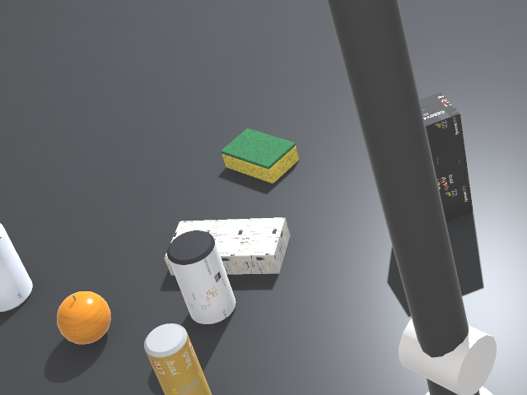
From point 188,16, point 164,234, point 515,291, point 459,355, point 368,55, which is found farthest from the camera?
point 188,16

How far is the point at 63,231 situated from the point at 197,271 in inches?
15.60

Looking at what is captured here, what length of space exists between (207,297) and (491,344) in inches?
16.82

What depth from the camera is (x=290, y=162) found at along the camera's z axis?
1.58m

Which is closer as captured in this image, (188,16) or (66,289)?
(66,289)

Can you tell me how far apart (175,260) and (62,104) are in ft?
2.48

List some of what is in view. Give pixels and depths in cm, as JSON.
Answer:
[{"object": "can", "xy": [202, 276], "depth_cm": 129.1}]

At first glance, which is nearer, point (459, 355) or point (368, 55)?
point (368, 55)

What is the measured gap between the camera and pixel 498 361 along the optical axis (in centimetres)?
118.4

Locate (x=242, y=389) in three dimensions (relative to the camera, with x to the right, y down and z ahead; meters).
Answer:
(-0.027, 0.244, 1.244)

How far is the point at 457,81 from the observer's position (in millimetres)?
1672

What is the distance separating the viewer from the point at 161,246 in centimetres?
150.9

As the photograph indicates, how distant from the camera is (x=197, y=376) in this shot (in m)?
1.18

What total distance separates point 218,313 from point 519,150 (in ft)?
1.73

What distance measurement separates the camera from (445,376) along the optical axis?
1.01 metres

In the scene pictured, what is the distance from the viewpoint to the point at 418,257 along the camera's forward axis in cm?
91.3

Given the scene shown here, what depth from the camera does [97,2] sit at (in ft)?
7.44

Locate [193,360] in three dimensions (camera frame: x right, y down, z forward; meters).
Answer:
(-0.083, 0.195, 1.169)
